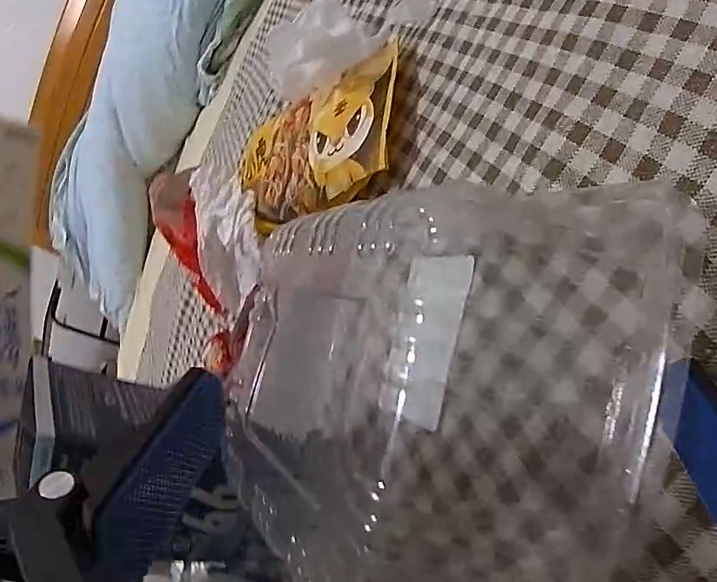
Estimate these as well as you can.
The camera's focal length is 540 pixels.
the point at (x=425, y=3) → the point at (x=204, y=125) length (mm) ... 882
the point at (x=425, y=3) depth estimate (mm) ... 254
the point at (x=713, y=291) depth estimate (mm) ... 95
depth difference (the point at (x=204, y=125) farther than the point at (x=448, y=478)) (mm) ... 883
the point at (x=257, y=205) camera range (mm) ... 350
